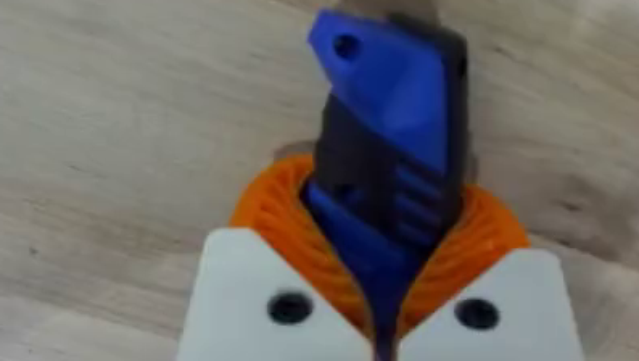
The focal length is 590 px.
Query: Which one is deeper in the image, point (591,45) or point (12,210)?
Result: point (12,210)
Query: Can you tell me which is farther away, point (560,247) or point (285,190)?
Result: point (560,247)
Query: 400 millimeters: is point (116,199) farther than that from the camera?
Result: no
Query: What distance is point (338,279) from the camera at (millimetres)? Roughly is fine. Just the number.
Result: 162
